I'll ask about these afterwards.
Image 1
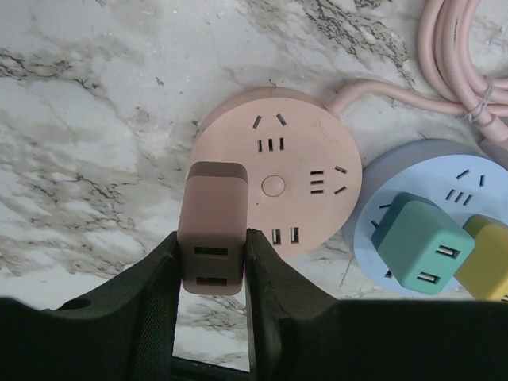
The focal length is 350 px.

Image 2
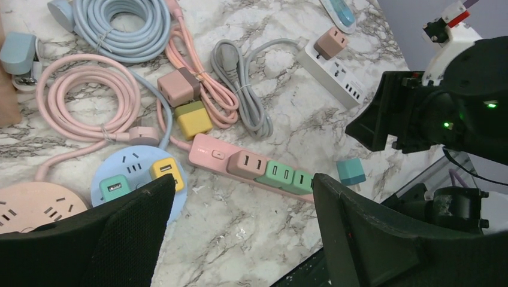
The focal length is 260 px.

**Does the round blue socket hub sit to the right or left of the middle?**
left

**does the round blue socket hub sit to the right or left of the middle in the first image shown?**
right

